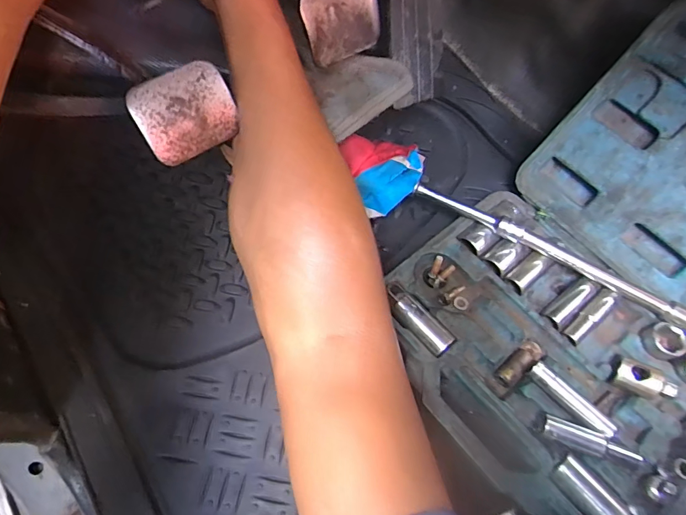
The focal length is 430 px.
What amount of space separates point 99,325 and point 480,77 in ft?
1.453

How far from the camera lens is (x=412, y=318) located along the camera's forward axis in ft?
1.058

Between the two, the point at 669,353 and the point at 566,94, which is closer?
the point at 669,353

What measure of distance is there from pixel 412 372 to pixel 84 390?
24.1cm

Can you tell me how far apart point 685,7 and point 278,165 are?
31.2cm

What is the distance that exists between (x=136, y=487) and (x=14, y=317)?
15.3cm

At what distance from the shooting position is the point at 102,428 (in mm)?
306

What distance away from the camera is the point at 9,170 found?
1.081ft

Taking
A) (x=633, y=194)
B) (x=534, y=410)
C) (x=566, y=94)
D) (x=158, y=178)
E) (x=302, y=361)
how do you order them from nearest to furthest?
(x=302, y=361) < (x=534, y=410) < (x=633, y=194) < (x=158, y=178) < (x=566, y=94)

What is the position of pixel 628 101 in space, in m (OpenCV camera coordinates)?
(0.226, -0.123, 0.337)

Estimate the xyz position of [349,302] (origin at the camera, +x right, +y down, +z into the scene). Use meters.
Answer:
(0.004, 0.027, 0.254)

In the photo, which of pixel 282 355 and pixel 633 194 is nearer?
pixel 282 355

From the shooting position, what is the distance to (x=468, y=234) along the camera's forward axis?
0.360 metres

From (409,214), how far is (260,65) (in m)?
0.204

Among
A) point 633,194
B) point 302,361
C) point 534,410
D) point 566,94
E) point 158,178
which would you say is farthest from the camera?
point 566,94

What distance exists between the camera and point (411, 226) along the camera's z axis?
0.405 meters

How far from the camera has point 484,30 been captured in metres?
0.450

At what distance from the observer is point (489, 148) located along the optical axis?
0.449m

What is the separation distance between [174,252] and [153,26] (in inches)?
6.94

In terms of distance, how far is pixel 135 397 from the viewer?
0.323 meters

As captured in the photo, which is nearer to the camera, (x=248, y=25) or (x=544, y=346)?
(x=248, y=25)

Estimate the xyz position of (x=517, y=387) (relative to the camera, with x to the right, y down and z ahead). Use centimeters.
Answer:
(12.8, 9.5, 31.3)

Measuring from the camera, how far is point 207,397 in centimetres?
33.2
